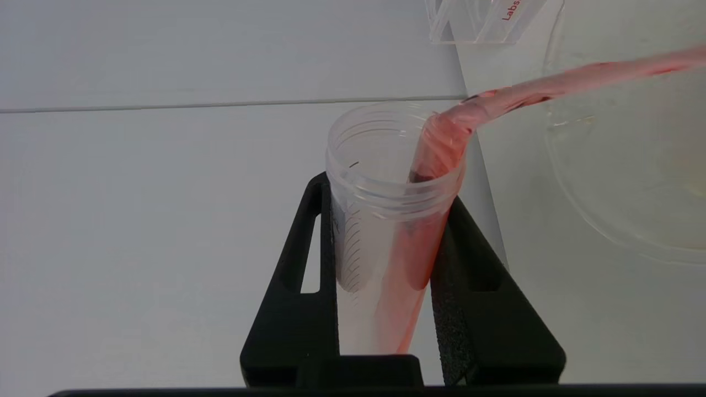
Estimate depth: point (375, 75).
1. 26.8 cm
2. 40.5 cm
2. 40.5 cm
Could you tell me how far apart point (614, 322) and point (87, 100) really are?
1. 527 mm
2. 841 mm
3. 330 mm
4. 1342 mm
1. 527 mm
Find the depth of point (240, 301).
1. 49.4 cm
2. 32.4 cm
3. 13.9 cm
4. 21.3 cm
2. 32.4 cm
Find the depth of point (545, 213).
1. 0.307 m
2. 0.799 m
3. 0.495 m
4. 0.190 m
1. 0.307 m
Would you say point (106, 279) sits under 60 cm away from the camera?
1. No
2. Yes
2. Yes
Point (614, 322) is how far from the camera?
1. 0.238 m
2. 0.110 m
1. 0.238 m
